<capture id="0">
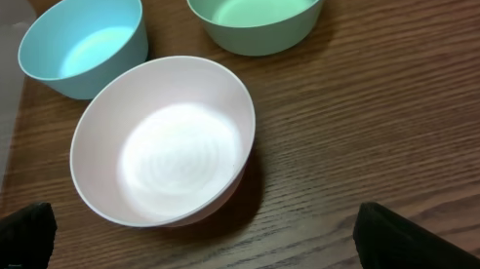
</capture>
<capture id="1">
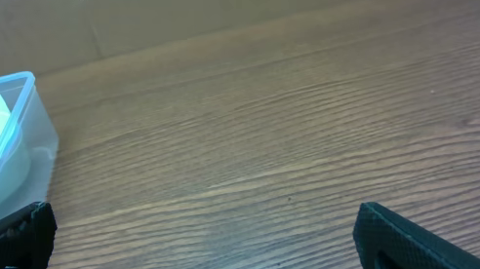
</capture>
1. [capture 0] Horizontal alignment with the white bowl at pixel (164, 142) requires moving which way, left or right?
Left, I think.
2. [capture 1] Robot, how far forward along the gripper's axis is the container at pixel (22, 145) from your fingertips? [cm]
19.4 centimetres or so.
